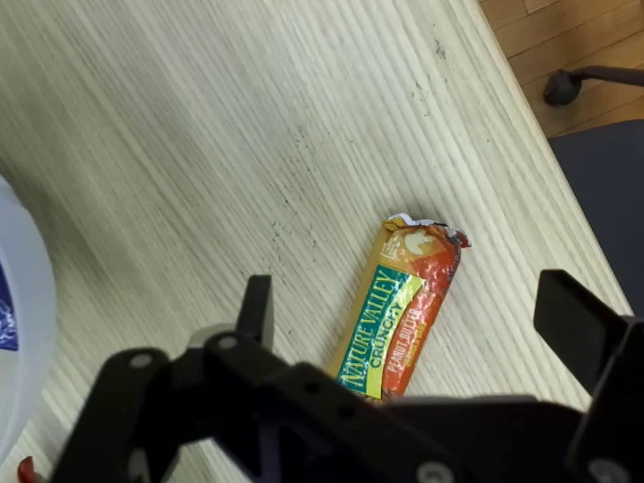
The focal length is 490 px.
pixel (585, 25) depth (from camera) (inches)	44.9
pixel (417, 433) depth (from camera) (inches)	3.1
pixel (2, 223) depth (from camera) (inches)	7.0
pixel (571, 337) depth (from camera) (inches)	5.6
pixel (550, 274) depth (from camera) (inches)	6.1
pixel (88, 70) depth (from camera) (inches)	9.7
